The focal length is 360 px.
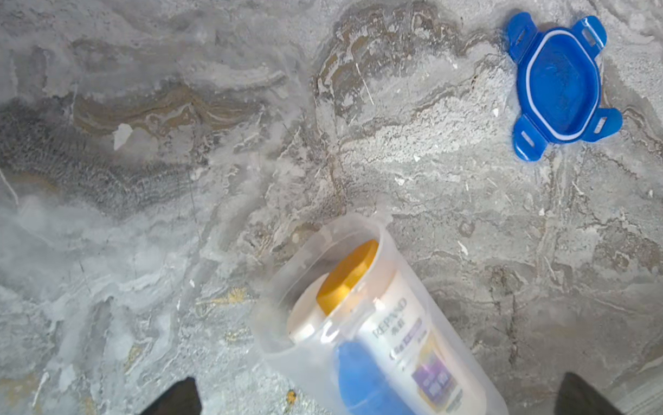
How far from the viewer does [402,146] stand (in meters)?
0.235

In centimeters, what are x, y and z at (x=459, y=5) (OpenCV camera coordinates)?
(9.1, -13.3, 24.0)

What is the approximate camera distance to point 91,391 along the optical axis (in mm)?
197

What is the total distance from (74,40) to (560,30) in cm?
31.2

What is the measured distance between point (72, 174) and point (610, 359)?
40.9 centimetres

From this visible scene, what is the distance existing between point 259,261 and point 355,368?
0.253 ft

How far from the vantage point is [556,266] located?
27.8 centimetres

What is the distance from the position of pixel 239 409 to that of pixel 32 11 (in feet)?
0.693

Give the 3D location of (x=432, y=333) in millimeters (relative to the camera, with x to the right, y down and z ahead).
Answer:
(55, 62, 192)

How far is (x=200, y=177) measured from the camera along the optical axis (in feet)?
0.668

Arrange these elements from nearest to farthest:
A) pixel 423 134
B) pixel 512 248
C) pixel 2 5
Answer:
pixel 2 5 < pixel 423 134 < pixel 512 248

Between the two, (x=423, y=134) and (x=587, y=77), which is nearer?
(x=423, y=134)

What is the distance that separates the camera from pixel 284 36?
8.27 inches

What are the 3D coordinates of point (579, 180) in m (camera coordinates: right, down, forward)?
(0.208, -0.020, 0.281)

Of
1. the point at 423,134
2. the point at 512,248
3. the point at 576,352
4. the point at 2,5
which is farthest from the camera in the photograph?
the point at 576,352

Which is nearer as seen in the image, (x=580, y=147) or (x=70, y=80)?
(x=70, y=80)

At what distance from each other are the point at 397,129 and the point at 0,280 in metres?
0.211

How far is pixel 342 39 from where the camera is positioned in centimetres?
21.9

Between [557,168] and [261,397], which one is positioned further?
[557,168]

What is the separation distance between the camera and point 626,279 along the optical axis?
302 millimetres

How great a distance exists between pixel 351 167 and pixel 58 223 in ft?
0.484

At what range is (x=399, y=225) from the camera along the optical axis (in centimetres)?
23.7

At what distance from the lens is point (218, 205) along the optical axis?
8.16 inches
